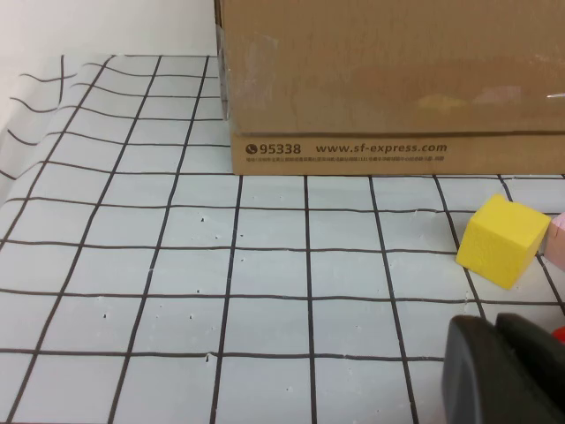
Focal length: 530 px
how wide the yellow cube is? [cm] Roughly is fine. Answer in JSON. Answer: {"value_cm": 4}
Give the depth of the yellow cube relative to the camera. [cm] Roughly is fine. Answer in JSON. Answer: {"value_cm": 33}
